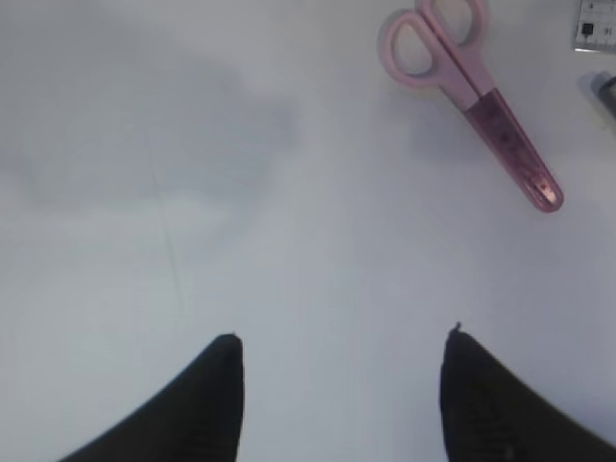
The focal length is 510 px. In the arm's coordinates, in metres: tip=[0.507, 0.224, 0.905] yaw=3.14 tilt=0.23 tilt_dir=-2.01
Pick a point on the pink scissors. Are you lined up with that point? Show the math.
Pink scissors: at (474, 94)
Going straight down, the gripper lands at: (312, 254)
Error right in the picture ≈ 0.077 m
Error up in the picture ≈ 0.077 m
Picture right, in the arm's axes = (cos(yaw), sin(yaw)) = (cos(3.14), sin(3.14)) = (-1.000, 0.002)
Picture up, in the arm's axes = (-sin(yaw), cos(yaw)) = (-0.002, -1.000)
Move = error right * picture right + error up * picture up = 0.077 * (-1.000, 0.002) + 0.077 * (-0.002, -1.000) = (-0.077, -0.077) m
New position = tip + move = (0.507, 0.224) + (-0.077, -0.077) = (0.430, 0.147) m
Length of the move = sqrt((-0.077)^2 + (-0.077)^2) = 0.109 m
Lined up (within 0.02 m)? 0.109 >= 0.02, so no
